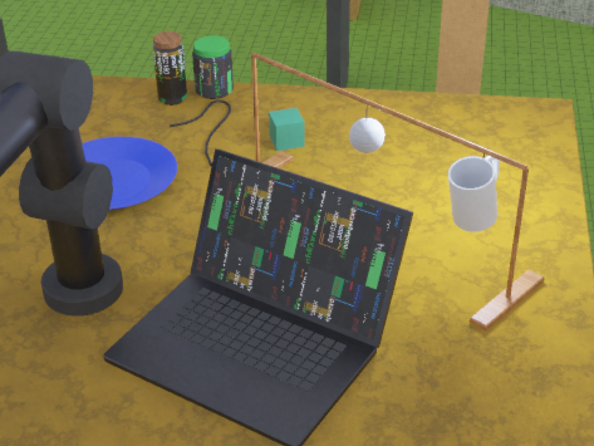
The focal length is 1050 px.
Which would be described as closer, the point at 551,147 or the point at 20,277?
the point at 20,277

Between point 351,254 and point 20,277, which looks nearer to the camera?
point 351,254

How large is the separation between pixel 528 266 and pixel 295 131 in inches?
20.91

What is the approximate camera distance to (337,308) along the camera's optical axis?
5.218ft

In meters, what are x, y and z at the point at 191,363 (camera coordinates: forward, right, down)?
(1.541, -0.155, 0.207)

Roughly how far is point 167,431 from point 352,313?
0.330 m

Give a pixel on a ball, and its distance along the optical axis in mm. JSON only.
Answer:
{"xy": [367, 135], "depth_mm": 1686}

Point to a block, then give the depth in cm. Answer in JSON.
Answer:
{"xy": [286, 128], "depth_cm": 200.9}

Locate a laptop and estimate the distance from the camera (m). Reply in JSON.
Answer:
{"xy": [273, 300], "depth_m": 1.643}

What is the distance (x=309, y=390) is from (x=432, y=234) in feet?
1.435

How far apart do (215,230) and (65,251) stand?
0.786 feet

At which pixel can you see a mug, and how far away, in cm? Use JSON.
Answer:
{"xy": [474, 201], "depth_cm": 154.6}

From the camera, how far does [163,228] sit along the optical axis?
6.019 feet

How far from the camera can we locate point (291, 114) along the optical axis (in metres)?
2.032

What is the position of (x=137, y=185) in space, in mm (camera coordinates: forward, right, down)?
(1936, -294, -70)

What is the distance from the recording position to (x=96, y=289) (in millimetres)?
1645

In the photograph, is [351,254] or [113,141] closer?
[351,254]

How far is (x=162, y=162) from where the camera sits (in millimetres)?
1979

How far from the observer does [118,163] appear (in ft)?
6.549

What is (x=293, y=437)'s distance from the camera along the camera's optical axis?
4.672ft

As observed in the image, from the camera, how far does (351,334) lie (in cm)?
158.5
